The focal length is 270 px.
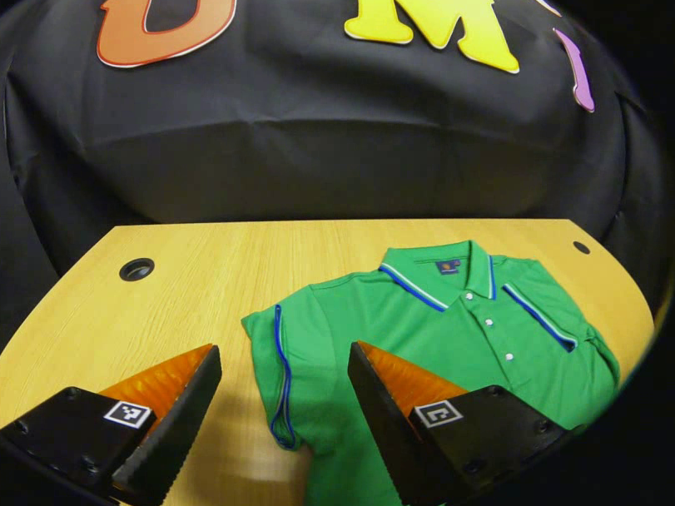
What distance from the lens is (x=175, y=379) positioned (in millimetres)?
91

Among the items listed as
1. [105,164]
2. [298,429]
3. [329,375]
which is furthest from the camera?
[105,164]

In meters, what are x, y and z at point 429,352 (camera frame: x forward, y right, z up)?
(0.208, 0.083, -0.097)

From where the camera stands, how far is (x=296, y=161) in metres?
0.37

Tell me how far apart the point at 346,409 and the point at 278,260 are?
0.21m

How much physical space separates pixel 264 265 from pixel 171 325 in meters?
0.14

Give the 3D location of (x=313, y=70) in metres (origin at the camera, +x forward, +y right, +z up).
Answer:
(0.289, -0.021, 0.288)

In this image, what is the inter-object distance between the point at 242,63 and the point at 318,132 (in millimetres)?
166

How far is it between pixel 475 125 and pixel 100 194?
2.235 ft

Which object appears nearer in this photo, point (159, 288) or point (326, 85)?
point (159, 288)

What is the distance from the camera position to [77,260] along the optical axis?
1.245 feet

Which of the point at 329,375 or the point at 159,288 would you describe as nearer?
the point at 329,375

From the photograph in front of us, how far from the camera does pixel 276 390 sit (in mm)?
168

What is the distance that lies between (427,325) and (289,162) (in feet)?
1.00

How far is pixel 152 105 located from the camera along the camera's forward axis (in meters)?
0.27

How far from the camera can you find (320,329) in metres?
0.23

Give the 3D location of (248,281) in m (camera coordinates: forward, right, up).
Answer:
(0.282, -0.098, -0.037)

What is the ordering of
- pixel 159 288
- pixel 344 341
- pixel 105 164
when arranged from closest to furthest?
pixel 344 341
pixel 159 288
pixel 105 164

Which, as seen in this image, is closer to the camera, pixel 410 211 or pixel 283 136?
pixel 283 136

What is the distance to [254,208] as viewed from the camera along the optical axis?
15.93 inches

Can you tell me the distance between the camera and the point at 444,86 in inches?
12.38

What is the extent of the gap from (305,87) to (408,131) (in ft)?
0.56

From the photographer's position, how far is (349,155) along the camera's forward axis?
1.219 ft
